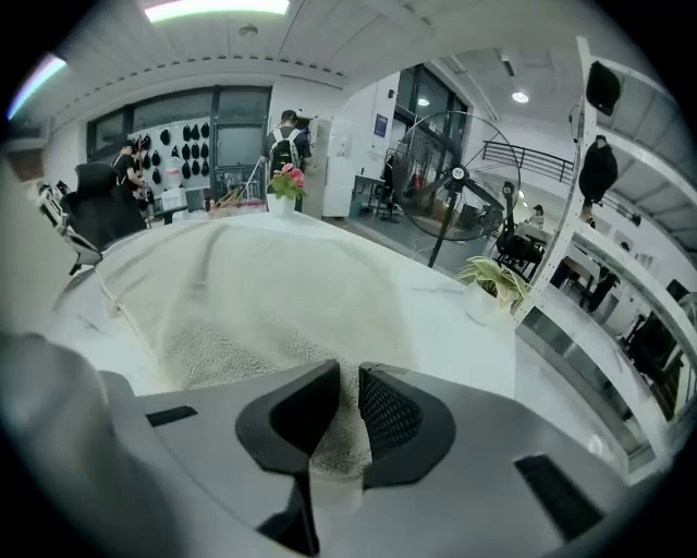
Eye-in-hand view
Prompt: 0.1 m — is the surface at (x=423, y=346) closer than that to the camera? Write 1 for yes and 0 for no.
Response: 0

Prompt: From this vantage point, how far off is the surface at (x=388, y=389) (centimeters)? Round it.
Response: 7

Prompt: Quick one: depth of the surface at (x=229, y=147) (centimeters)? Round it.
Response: 192

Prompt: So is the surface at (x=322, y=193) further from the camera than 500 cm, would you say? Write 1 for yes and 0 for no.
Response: 0

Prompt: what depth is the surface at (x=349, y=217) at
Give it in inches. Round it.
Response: 115

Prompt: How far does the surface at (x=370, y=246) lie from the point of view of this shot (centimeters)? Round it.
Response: 35

